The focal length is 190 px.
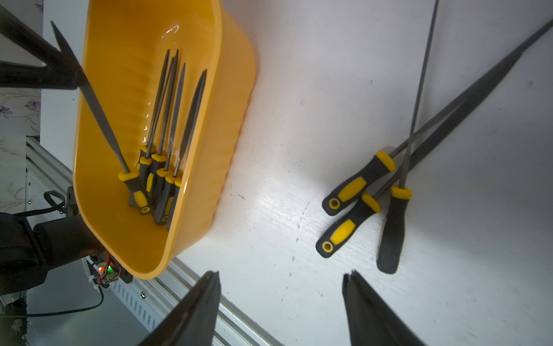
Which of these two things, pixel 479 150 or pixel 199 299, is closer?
pixel 199 299

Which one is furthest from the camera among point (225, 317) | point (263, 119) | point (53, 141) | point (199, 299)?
point (53, 141)

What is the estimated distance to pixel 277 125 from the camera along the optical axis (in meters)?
0.183

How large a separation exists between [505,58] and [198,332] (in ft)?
0.701

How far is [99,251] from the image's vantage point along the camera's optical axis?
301 mm

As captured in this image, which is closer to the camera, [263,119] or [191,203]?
[191,203]

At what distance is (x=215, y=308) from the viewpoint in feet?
0.302

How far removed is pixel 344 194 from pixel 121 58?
0.266 m

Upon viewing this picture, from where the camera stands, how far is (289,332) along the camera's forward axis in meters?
0.198

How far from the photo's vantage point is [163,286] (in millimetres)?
274

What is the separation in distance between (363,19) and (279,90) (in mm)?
80

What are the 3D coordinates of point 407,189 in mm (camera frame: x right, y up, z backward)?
(93, -12, -138)

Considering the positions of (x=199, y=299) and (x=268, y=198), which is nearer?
(x=199, y=299)

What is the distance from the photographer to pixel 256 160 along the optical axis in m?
0.195

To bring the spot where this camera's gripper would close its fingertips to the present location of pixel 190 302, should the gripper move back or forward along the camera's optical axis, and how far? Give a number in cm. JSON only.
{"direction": "back", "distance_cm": 1.9}

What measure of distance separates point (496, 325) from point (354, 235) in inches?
3.93

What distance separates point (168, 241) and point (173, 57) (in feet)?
0.625

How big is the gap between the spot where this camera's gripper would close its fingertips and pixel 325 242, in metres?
0.073

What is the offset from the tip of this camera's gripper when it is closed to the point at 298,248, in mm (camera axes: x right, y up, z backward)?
(20, -17, -90)

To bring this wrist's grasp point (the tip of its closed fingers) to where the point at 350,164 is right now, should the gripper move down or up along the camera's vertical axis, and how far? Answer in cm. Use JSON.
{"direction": "up", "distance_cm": 5.6}

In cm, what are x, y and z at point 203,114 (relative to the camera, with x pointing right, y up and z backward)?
(-5.1, 3.8, -13.6)

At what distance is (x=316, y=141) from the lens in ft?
0.555

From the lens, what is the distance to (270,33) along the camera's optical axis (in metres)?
0.178

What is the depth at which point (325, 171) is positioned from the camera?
0.553 feet

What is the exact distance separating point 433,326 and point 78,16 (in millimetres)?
564

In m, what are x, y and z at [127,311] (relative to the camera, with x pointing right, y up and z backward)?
(-0.243, -0.212, -0.315)

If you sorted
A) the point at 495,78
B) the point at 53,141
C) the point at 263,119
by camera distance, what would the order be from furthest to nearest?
the point at 53,141 > the point at 263,119 > the point at 495,78
